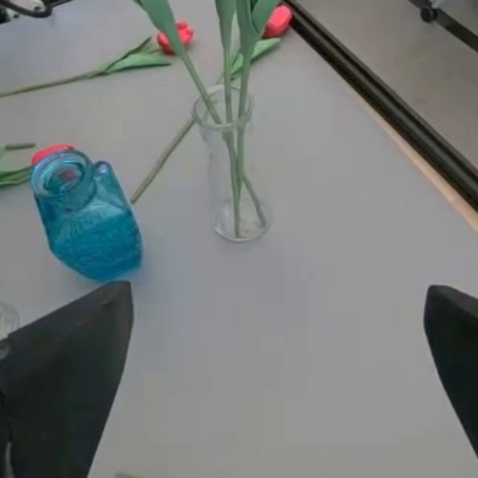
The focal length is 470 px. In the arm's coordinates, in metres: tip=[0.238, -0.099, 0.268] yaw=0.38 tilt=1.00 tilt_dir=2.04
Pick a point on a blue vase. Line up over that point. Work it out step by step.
Blue vase: pixel (87, 217)
Spot straight below the gripper: (307, 474)
Gap right in the picture ≈ -0.147 m
Gap up in the picture ≈ 0.156 m
Picture right, in the arm's axes = (cos(yaw), sin(yaw)) = (cos(0.38), sin(0.38)) = (0.929, 0.371)
Picture up, in the arm's axes = (-sin(yaw), cos(yaw)) = (-0.371, 0.929)
Move = gap right × picture right + gap up × picture up = -0.147 × (0.929, 0.371) + 0.156 × (-0.371, 0.929) = (-0.194, 0.090) m
Goal = tip + move = (0.238, -0.099) + (-0.194, 0.090) = (0.044, -0.009) m
Length of the move = √((-0.194)² + 0.090²) = 0.214 m
Already lined up (within 0.02 m)? 0.214 ≥ 0.02, so no
